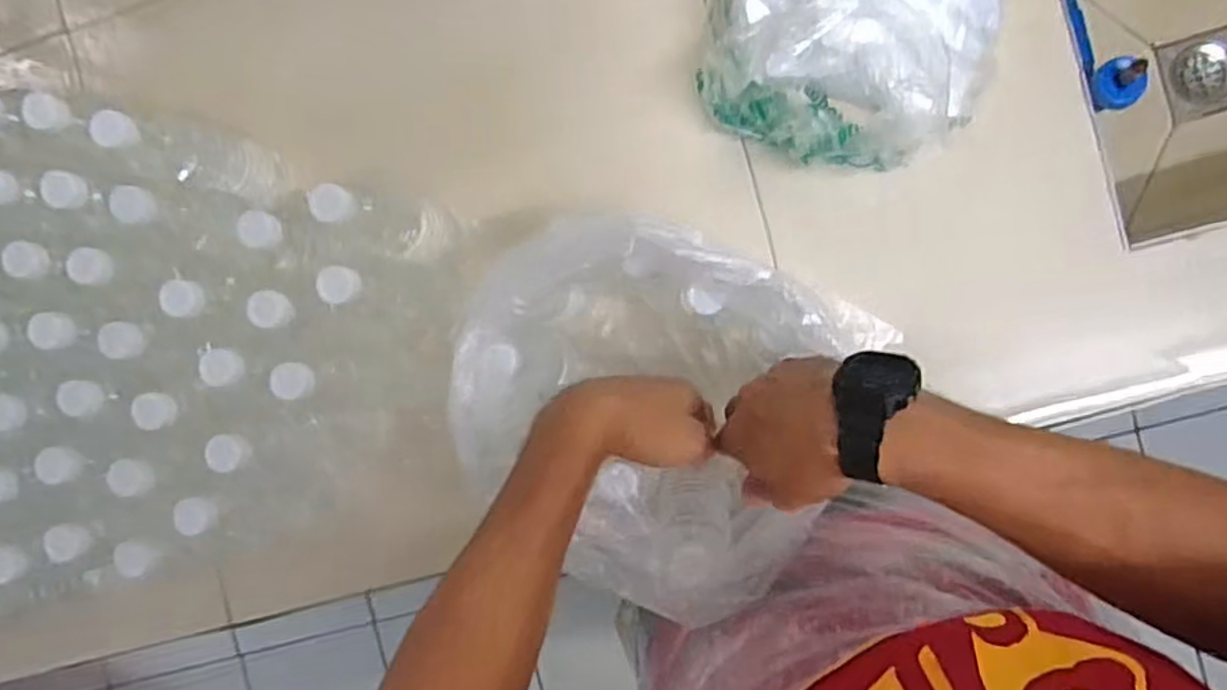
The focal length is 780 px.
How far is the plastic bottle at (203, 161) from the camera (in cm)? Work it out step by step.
Opposite edges: (87, 129), (294, 184)
Physical size ~ 17.7 cm
Size in the image = sqrt((294 - 87)**2 + (184 - 129)**2) = 214 px
Distance = focal length * physical size / size in the image = 780 * 17.7 / 214 = 64.5 cm
